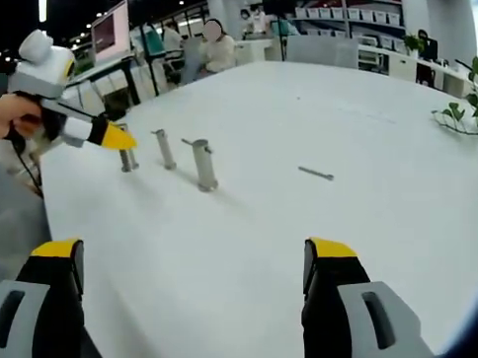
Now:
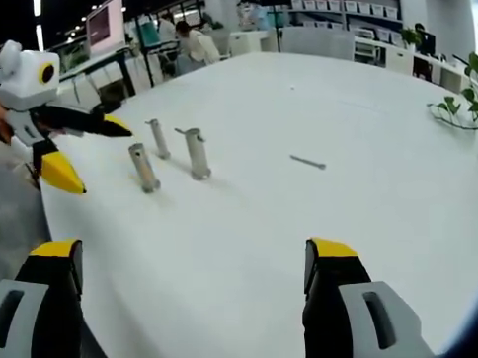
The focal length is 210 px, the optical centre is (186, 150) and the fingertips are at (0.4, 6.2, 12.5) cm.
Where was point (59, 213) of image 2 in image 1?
[61, 217]
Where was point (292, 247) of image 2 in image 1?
[296, 256]
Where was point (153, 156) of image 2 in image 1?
[159, 166]
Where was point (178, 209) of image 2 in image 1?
[182, 218]
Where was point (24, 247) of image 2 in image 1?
[25, 252]
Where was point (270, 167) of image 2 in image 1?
[276, 178]
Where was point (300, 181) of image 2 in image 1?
[305, 192]
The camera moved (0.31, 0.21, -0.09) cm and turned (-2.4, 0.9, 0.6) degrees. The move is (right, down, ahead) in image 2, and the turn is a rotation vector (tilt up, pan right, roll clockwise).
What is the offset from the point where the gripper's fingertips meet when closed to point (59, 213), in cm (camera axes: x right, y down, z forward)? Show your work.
Match in image 1: (61, 217)
Lens distortion: too large to triangulate
Estimated depth ~ 26.3 cm
Right of the camera ~ -19.1 cm
Down from the camera ~ 9.5 cm
From the fingertips = (right, down, depth) - fingertips = (-19.1, 9.5, 26.3) - (0.4, 6.2, 12.5) = (-19.5, 3.3, 13.8) cm
Between the fingers? no
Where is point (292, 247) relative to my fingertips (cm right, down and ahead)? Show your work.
Match in image 1: (296, 256)
Lens distortion: too large to triangulate
Estimated depth ~ 15.9 cm
Right of the camera ~ 9.6 cm
Down from the camera ~ 8.8 cm
From the fingertips = (right, down, depth) - fingertips = (9.6, 8.8, 15.9) - (0.4, 6.2, 12.5) = (9.2, 2.6, 3.4) cm
Between the fingers? no
